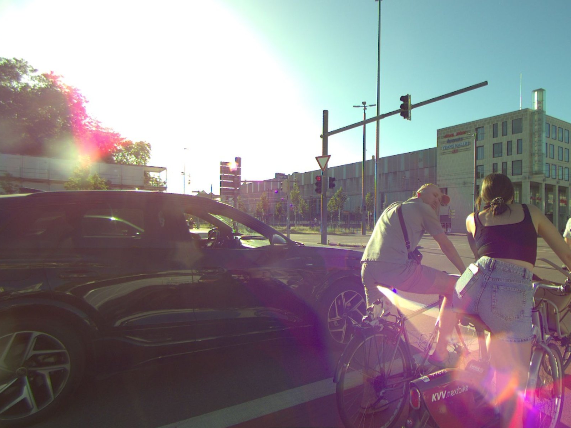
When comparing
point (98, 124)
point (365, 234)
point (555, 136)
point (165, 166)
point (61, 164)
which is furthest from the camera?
point (555, 136)

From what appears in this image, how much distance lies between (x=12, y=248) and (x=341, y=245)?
3.37 m

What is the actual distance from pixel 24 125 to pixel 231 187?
32.5 meters

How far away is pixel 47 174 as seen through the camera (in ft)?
137

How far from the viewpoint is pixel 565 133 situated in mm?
65110

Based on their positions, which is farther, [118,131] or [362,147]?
[118,131]

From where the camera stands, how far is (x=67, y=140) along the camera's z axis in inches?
1996

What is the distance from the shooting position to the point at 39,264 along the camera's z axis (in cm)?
264

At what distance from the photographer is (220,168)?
108 ft

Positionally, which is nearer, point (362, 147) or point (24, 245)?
point (24, 245)

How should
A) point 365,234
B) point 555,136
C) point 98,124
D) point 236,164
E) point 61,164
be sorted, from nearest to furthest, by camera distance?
point 365,234
point 236,164
point 61,164
point 98,124
point 555,136

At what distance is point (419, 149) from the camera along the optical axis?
75701 mm

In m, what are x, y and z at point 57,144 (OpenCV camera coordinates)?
(-34.10, -10.00, 55.28)

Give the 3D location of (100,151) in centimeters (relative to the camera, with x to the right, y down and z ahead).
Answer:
(-2992, -984, 5920)

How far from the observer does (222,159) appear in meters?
33.1

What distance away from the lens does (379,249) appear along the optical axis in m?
2.44

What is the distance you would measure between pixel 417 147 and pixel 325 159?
67.2m

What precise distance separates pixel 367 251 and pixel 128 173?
4830 centimetres

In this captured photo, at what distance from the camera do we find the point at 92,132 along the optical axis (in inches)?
2009

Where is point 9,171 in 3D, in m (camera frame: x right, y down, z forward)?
(-28.25, -4.16, 37.99)

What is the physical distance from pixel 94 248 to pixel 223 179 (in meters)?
30.8

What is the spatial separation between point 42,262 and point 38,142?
59.5 meters

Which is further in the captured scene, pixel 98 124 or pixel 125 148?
pixel 125 148
